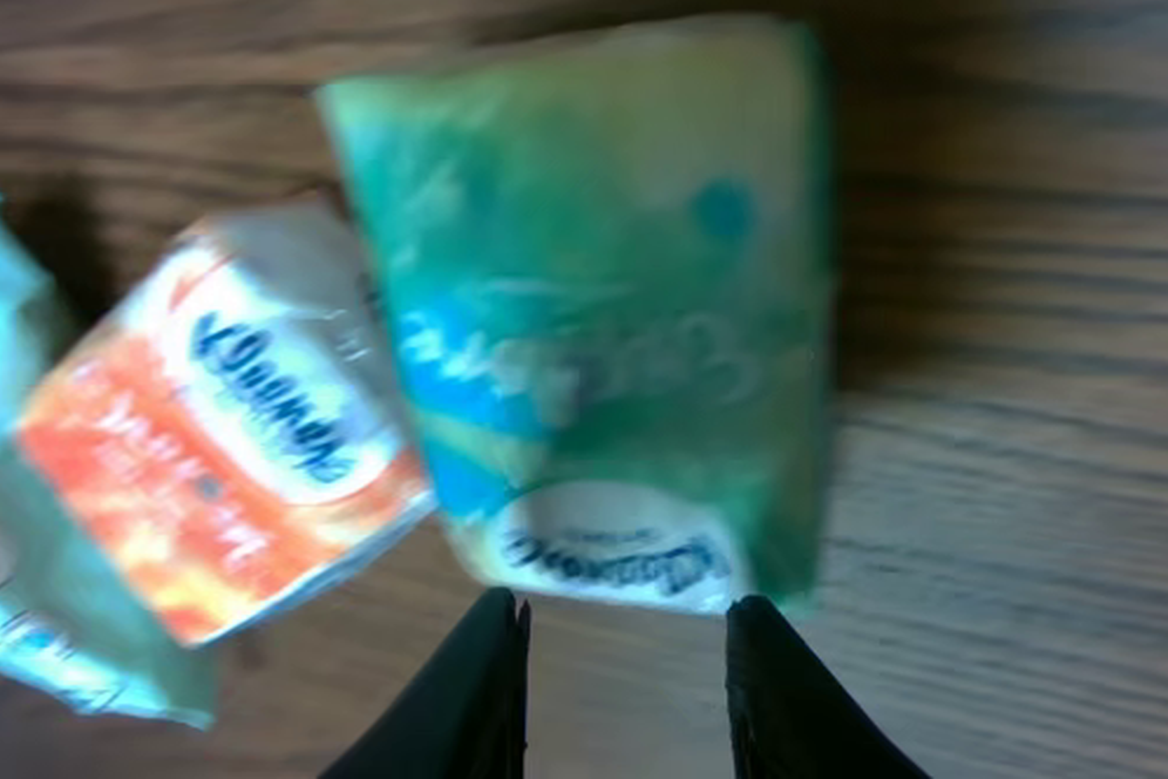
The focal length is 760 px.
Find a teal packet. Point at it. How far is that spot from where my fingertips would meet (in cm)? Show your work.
Where the fingertips would meet: pixel (645, 633), depth ≈ 9.5 cm
Teal packet: pixel (585, 170), depth ≈ 7.8 cm
Forward = object depth − fingertip depth = 7.8 − 9.5 = -1.7 cm
Right of the fingertips ≈ -0.6 cm
Down from the fingertips ≈ -5.4 cm
Distance = √(forward² + right² + down²) = √((-1.7)² + (-0.6)² + (-5.4)²) = 5.7 cm
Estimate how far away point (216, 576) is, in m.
0.13
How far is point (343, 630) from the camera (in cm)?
17.0
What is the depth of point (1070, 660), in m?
0.12
